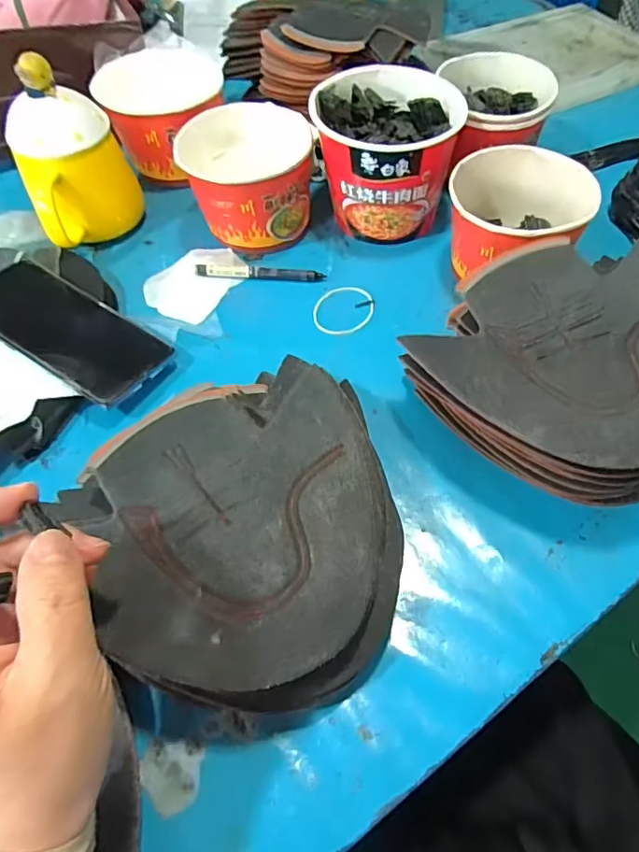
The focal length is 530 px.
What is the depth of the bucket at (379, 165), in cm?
49.6
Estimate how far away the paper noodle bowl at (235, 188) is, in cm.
48.5
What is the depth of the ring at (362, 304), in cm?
46.0
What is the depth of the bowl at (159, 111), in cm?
52.9
